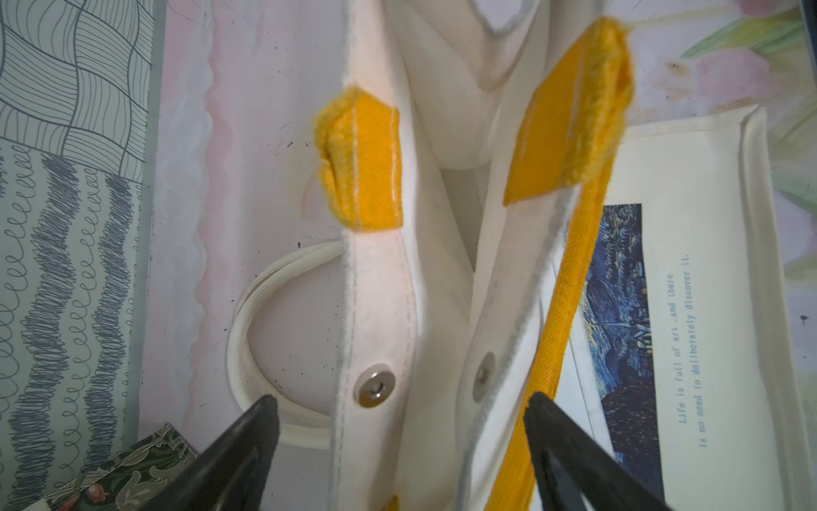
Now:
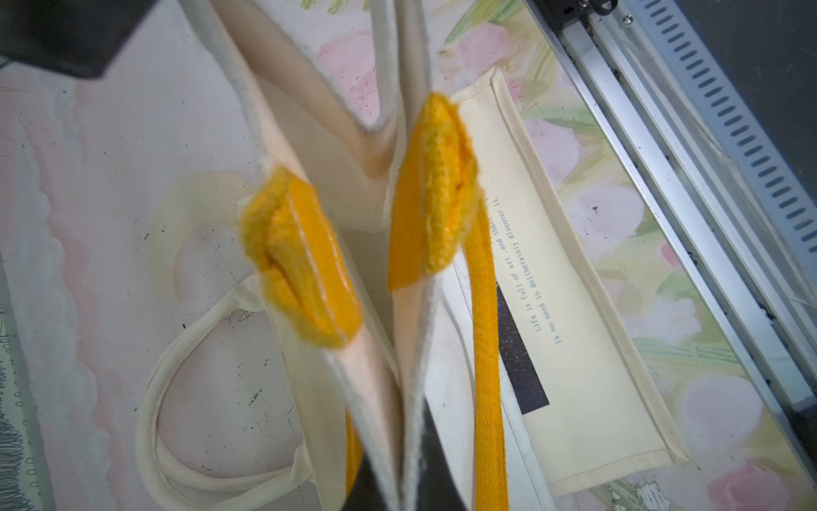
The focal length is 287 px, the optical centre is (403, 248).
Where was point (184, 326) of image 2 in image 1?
[299, 245]
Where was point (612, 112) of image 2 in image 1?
out of view
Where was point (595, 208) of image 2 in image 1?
[804, 318]
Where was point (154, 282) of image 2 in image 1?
[284, 191]
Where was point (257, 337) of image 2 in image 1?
hidden
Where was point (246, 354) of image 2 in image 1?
hidden
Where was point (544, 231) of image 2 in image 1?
[733, 318]
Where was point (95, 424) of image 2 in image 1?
[195, 298]
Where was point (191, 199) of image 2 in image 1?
hidden
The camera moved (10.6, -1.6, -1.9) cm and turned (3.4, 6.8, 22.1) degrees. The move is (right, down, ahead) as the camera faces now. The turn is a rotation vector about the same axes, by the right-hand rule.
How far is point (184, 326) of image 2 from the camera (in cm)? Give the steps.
Same point in image 1: (299, 245)
Lens distortion: small
Without the rotation = (299, 245) rotated by (-3.4, -6.8, -22.1) degrees = (269, 310)
Shift in x = 269 - 184 = 85 px
Pixels from centre = 269 - 403 = -134 px
Depth = (focal length · move right - pixels from centre · move ahead) / shift = (287 · 10.6 - (-134) · (-1.9)) / 85 = (3042.2 - 254.6) / 85 = 2787.6 / 85 = 32.8 cm
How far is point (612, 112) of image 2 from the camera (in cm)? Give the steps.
Same point in image 1: out of view, so can't triangulate
Estimated depth ≈ 30.7 cm
